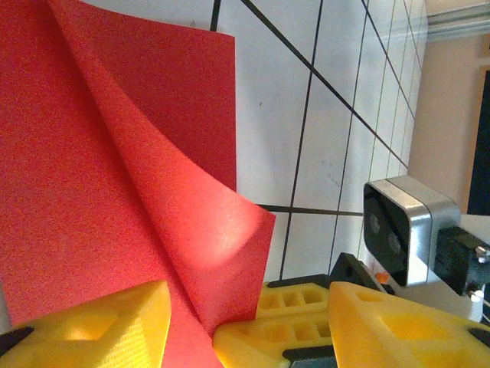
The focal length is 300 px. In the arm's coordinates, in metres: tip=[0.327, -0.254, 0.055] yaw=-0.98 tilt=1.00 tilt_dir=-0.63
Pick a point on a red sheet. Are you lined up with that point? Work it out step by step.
Red sheet: pixel (109, 211)
Spot straight below the gripper: (152, 261)
Offset right in the picture ≈ -0.016 m
Offset up in the picture ≈ 0.023 m
Picture right, in the arm's axes = (cos(yaw), sin(yaw)) = (cos(-0.98), sin(-0.98)) = (0.557, -0.830)
Picture up, in the arm's axes = (-sin(yaw), cos(yaw)) = (0.830, 0.557)
Move = offset right × picture right + offset up × picture up = -0.016 × (0.557, -0.830) + 0.023 × (0.830, 0.557) = (0.010, 0.026) m
Target = tip + move = (0.327, -0.254) + (0.010, 0.026) = (0.337, -0.228) m
Length of the move = √(0.010² + 0.026²) = 0.028 m
Lined up (within 0.02 m)? 0.028 ≥ 0.02, so no
